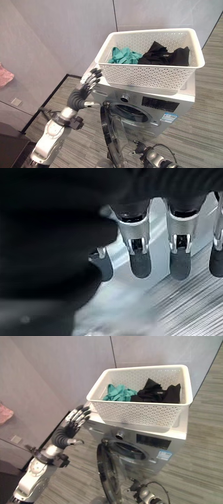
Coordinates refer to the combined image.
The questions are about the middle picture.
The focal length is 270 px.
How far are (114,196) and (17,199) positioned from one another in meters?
0.023

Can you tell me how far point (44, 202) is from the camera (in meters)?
0.051

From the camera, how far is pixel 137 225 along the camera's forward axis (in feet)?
0.470

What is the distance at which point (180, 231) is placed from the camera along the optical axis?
0.173m

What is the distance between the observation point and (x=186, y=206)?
0.455 feet

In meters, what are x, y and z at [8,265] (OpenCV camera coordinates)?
(-0.017, 0.003, 0.050)

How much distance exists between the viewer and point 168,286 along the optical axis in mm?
701

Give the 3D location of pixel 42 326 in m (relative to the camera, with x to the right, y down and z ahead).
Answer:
(-0.014, 0.015, 0.055)

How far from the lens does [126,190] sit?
7.7 centimetres

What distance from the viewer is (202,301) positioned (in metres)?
0.642

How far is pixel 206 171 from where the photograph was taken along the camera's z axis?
94 millimetres

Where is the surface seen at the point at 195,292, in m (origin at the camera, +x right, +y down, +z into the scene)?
(0.209, 0.096, 0.657)

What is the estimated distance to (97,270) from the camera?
65 millimetres
